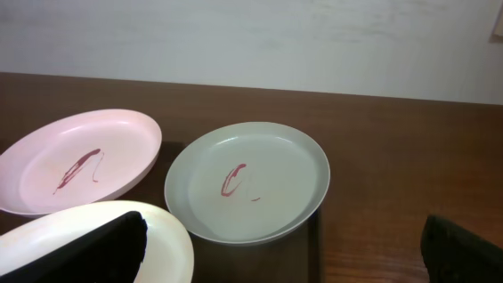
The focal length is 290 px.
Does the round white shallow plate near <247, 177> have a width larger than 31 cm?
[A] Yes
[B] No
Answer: B
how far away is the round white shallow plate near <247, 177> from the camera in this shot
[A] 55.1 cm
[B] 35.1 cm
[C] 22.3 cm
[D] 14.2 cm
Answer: B
